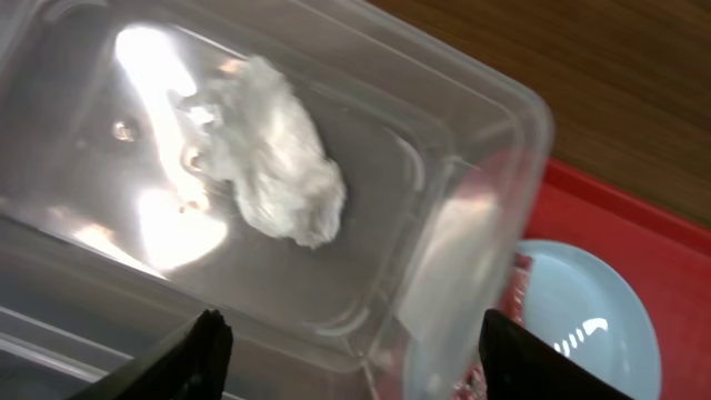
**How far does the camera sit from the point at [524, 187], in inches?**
6.4 in

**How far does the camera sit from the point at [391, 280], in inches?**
10.0 in

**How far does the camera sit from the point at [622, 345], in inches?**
10.5 in

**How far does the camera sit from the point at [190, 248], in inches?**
9.5 in

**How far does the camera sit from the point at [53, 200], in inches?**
9.0 in

